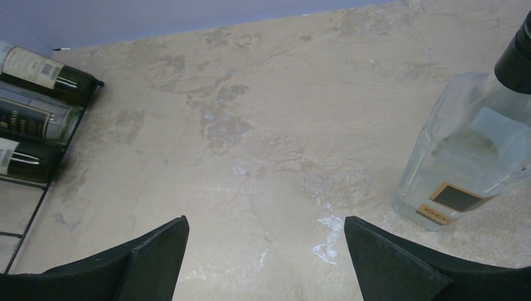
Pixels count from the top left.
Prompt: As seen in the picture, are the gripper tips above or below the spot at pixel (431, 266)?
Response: In the picture, the gripper tips are above the spot at pixel (431, 266).

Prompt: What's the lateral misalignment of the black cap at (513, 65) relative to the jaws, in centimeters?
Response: Approximately 12.1 cm right.

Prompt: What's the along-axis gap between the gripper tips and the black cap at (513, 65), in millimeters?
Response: Estimated 39 mm.

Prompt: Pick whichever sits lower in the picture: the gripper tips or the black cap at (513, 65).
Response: In the picture, the gripper tips appear lower than the black cap at (513, 65).

